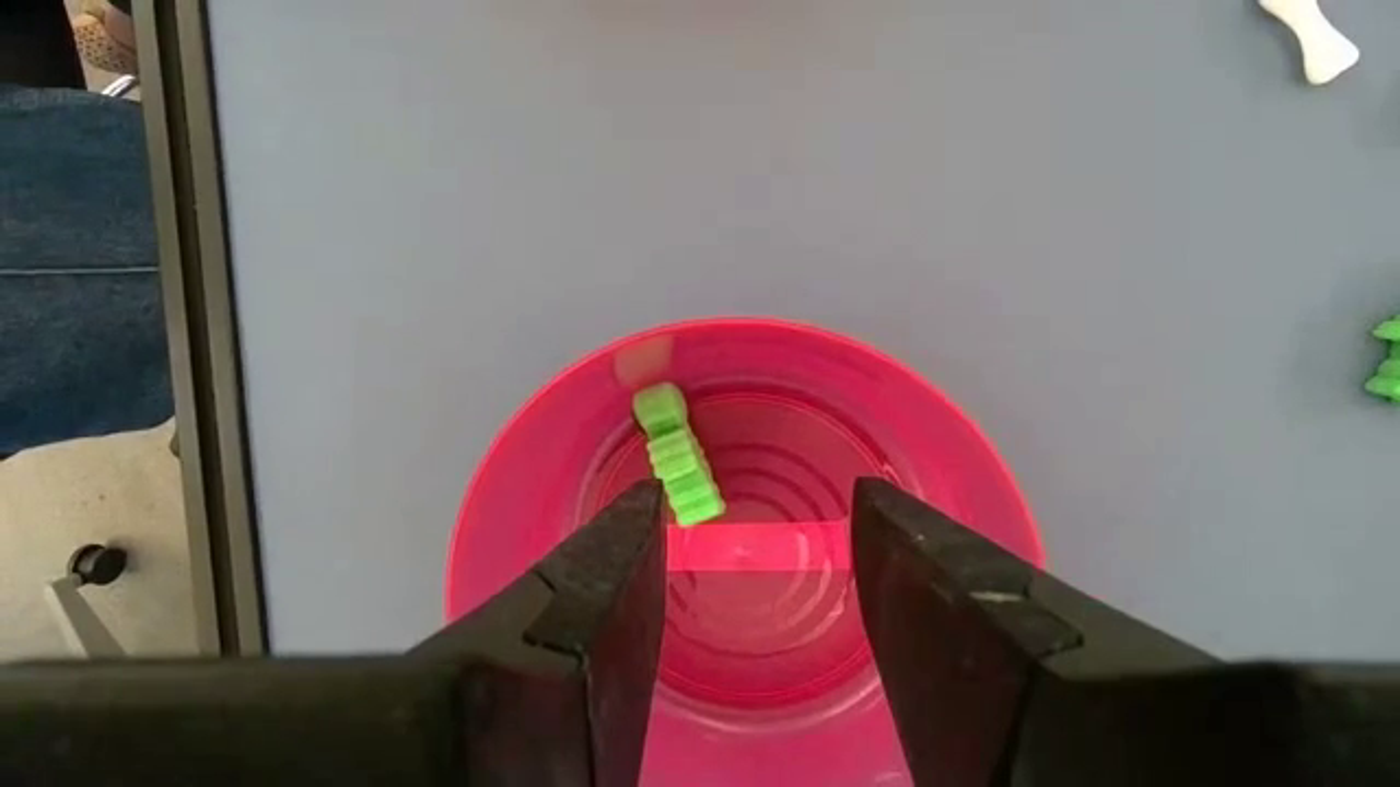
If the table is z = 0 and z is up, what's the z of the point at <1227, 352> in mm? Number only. 0
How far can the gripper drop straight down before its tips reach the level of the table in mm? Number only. 71
